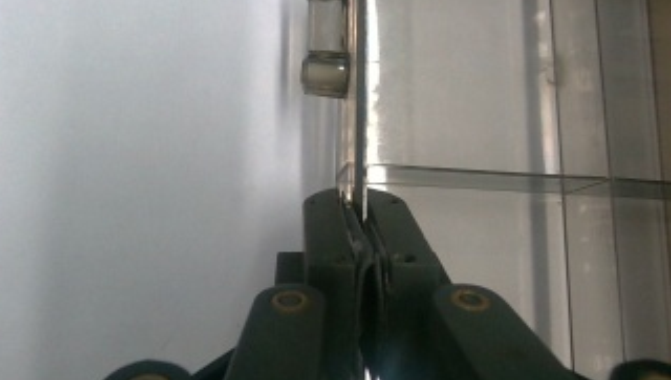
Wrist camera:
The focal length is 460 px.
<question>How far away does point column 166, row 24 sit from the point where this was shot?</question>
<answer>13.0 cm</answer>
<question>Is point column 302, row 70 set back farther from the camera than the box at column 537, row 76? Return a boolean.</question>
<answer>false</answer>
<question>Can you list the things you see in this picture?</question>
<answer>A dark gripper, a clear plastic container with dividing lines, a small clear part with a pale end, and a plain light surface.</answer>
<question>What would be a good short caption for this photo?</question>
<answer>Dark gripper at a clear plastic edge</answer>
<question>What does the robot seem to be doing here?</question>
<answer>The gripper seems to be grasping the edge of a clear plastic container.</answer>
